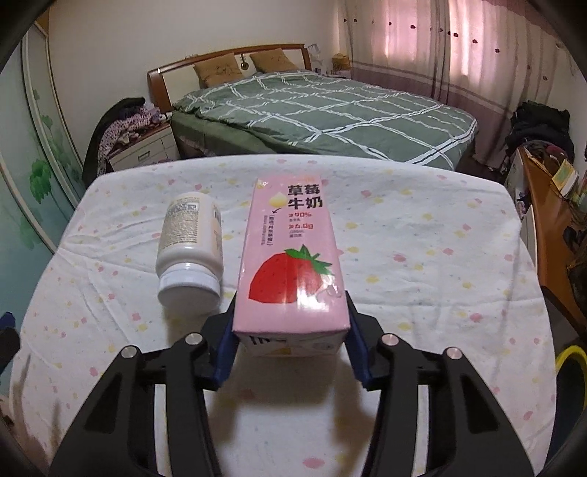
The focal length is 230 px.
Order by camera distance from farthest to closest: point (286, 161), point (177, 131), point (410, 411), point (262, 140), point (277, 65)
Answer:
point (277, 65) → point (177, 131) → point (262, 140) → point (286, 161) → point (410, 411)

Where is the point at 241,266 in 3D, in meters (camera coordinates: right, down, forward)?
(-0.024, 0.013, 0.110)

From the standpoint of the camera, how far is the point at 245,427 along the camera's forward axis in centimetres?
9.1

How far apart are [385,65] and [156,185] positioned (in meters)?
3.144

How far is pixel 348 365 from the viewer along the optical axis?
113 millimetres

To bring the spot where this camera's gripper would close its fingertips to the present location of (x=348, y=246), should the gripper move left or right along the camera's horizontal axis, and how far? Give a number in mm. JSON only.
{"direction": "right", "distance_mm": 43}

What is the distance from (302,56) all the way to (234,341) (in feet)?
10.187

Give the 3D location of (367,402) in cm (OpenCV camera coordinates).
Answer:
(4.3, 9.0, 9.6)

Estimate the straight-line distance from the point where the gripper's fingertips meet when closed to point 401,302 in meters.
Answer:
0.074

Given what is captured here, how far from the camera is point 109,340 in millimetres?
123

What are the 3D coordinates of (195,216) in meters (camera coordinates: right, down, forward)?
(-0.065, -0.017, 0.143)

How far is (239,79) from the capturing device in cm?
164.9

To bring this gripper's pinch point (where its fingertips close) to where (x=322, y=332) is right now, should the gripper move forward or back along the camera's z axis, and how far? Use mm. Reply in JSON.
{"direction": "back", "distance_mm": 44}

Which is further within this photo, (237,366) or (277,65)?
(277,65)

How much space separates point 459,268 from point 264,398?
0.168 metres

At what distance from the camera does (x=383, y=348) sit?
6.9 cm

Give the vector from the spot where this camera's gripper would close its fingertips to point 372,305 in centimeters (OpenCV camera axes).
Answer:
(5.3, 0.6, 0.8)

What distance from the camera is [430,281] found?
0.141m

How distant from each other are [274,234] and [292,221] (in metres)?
0.014

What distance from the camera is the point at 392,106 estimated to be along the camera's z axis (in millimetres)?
1140

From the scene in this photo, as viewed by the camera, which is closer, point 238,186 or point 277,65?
point 238,186

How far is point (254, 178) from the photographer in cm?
21.6

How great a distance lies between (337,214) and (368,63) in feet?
10.568

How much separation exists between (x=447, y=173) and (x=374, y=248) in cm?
14.0

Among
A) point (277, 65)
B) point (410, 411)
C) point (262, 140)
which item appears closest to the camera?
point (410, 411)

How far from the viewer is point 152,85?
1.351 metres
